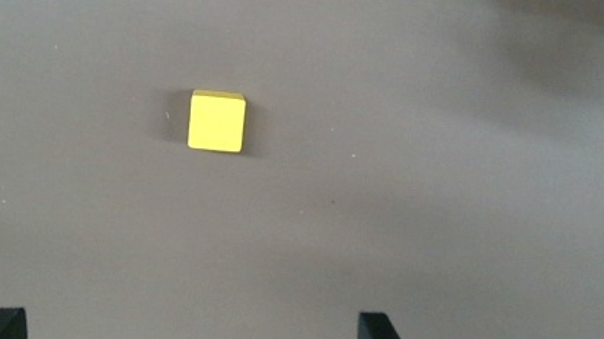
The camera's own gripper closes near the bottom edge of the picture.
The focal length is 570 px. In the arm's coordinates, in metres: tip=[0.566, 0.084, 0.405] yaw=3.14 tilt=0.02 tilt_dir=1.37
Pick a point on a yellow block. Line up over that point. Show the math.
Yellow block: pixel (217, 112)
Spot straight below the gripper: (220, 134)
Gap right in the picture ~ -0.003 m
Gap up in the picture ~ 0.020 m
Picture right, in the arm's axes = (cos(yaw), sin(yaw)) = (cos(3.14), sin(3.14)) = (-1.000, 0.002)
Picture up, in the arm's axes = (-sin(yaw), cos(yaw)) = (-0.002, -1.000)
Move = gap right * picture right + gap up * picture up = -0.003 * (-1.000, 0.002) + 0.020 * (-0.002, -1.000) = (0.003, -0.020) m
Goal = tip + move = (0.566, 0.084) + (0.003, -0.020) = (0.569, 0.064) m
Distance to move = sqrt(0.003**2 + (-0.020)**2) = 0.02022 m
Already lined up (within 0.02 m)? 0.02022 >= 0.02, so no
